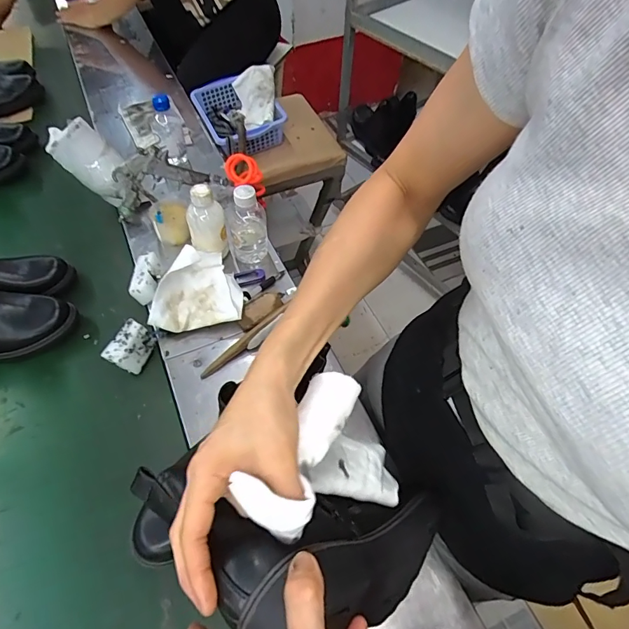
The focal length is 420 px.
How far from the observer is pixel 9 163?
0.85m

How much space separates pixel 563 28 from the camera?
8.02 inches

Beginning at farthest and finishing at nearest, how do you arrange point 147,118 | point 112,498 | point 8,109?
point 8,109, point 147,118, point 112,498

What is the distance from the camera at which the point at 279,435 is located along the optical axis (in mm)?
276

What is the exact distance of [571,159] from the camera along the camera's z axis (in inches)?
8.13

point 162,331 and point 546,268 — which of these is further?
point 162,331

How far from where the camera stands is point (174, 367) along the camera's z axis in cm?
59.5

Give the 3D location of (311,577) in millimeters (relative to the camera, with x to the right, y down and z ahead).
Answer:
(-2, 147, 237)

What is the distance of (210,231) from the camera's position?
2.152ft

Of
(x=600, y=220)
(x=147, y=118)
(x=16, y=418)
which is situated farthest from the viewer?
(x=147, y=118)

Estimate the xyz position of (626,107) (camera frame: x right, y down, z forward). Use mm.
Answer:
(131, -87, 187)

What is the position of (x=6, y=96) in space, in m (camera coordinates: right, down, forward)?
(-0.781, -0.551, 1.018)

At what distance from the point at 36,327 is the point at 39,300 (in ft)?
0.14

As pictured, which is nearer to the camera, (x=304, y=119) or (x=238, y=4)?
(x=304, y=119)

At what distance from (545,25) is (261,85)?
89.9cm

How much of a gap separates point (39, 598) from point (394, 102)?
1535mm

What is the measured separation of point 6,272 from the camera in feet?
2.13

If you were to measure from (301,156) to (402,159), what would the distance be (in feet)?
2.19

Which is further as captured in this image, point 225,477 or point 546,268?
point 225,477

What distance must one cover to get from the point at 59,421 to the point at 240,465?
436 millimetres

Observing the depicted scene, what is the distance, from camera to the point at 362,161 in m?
1.55

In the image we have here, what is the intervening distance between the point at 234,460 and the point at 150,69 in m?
1.19

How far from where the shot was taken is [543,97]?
21.6 cm
